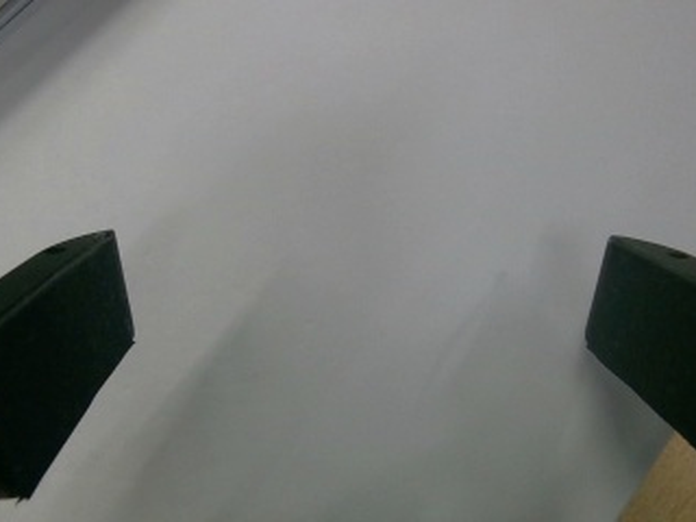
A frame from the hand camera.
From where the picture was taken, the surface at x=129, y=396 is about 117 mm away.
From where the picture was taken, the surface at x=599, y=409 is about 102 mm away.
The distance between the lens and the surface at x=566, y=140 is 126 mm.
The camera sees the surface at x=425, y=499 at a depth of 100 mm.
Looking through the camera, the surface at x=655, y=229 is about 114 mm away.
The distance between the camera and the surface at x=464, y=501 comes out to 99 mm.
